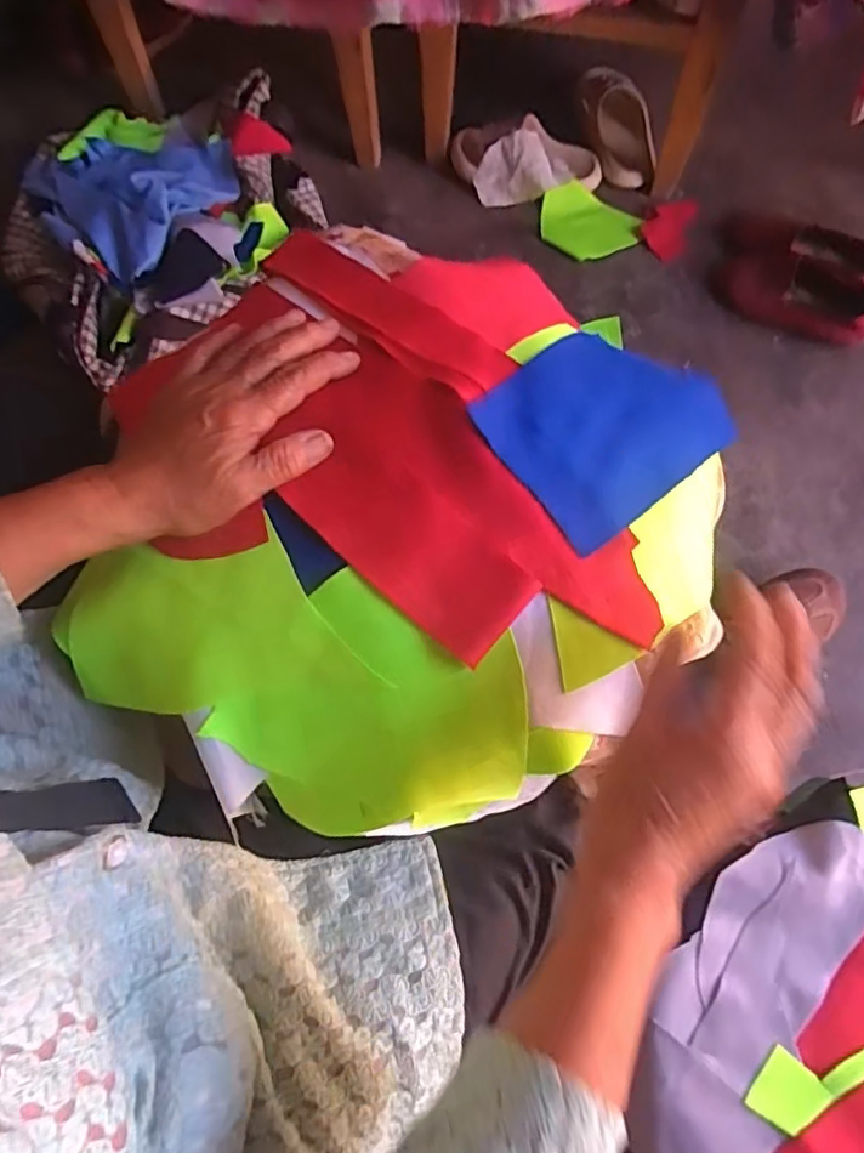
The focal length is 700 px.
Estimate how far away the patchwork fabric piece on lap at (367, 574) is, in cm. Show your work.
Opposite edges: (540, 275), (228, 820)
Actual span ≈ 36.7 cm
Span in pixels = √((540 - 228)² + (820 - 275)²) = 628 px
Depth = focal length · actual span / span in pixels = 700 · 36.7 / 628 = 40.9 cm
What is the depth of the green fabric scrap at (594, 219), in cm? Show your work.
Opposite edges: (545, 193), (635, 246)
Actual span ≈ 16.0 cm
Span in pixels = √((635 - 545)² + (246 - 193)²) = 104 px
Depth = focal length · actual span / span in pixels = 700 · 16.0 / 104 = 107.7 cm
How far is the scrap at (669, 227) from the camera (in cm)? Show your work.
Opposite edges: (669, 201), (669, 262)
Actual span ≈ 9.5 cm
Span in pixels = 262 - 201 = 61 px
Depth = focal length · actual span / span in pixels = 700 · 9.5 / 61 = 109.0 cm
